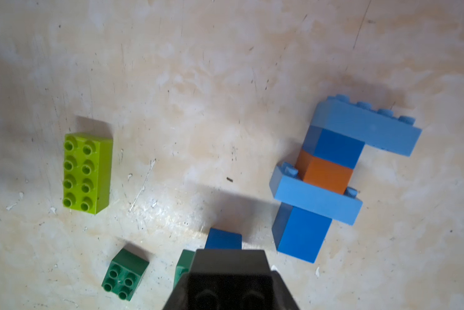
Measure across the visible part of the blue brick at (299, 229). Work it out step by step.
Actual size ~ 3.7 cm
Edges: (291, 255), (306, 210)
Size in the image = sqrt((306 - 291)**2 + (255 - 210)**2) = 47 px
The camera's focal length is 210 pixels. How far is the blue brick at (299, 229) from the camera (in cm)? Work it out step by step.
Depth = focal length * actual size / size in the image = 210 * 3.7 / 47 = 16.5 cm
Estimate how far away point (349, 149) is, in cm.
15.1
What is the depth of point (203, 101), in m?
0.183
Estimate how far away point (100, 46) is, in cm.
18.1
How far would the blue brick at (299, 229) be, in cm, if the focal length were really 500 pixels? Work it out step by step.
Depth = focal length * actual size / size in the image = 500 * 3.7 / 47 = 39.4 cm
